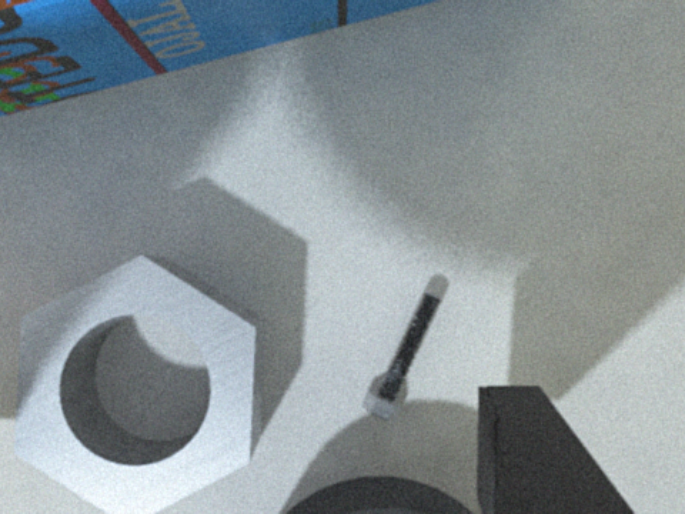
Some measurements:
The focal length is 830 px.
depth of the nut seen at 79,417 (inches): 5.6
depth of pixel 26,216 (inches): 6.2
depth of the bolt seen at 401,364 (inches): 6.0
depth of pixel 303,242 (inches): 6.2
